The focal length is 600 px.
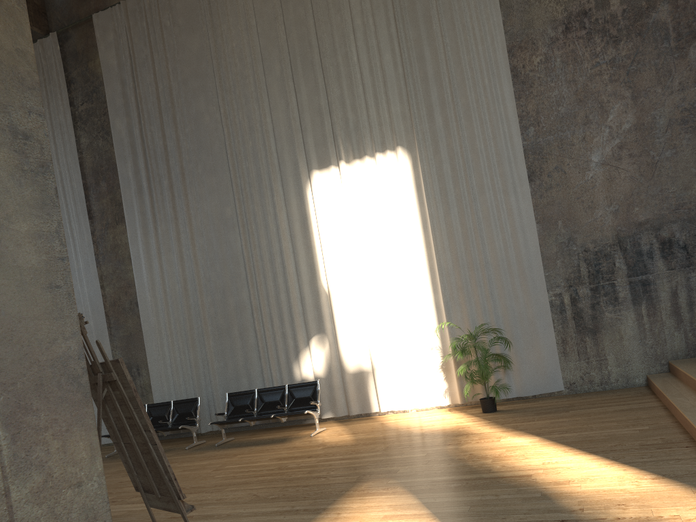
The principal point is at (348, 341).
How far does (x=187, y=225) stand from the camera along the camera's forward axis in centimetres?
1144

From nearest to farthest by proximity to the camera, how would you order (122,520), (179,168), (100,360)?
(122,520), (179,168), (100,360)

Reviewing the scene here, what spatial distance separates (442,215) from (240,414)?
4.79 metres

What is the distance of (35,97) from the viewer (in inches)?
128

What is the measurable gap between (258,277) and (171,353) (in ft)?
7.98

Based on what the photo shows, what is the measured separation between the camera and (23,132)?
3133 mm

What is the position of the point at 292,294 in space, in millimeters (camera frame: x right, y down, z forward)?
(-999, -850, 10772)

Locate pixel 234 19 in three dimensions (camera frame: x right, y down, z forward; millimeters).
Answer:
(-2058, -5864, 10864)

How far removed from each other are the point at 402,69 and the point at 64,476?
8866mm

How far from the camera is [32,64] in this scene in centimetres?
326

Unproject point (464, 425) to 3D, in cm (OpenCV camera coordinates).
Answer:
(159, 115, 815)

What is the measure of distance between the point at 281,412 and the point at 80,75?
839 cm

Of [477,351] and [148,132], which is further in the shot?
[148,132]

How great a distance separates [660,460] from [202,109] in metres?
9.80

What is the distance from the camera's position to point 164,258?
11709mm

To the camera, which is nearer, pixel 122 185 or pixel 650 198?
pixel 650 198

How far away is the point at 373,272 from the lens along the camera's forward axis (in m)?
10.2

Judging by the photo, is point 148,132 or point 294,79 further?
point 148,132

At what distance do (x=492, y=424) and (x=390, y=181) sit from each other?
177 inches

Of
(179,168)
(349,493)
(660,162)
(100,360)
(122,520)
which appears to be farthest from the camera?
(100,360)

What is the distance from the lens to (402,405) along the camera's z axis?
33.5ft

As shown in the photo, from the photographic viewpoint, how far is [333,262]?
10490mm

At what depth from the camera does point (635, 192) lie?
8.87m
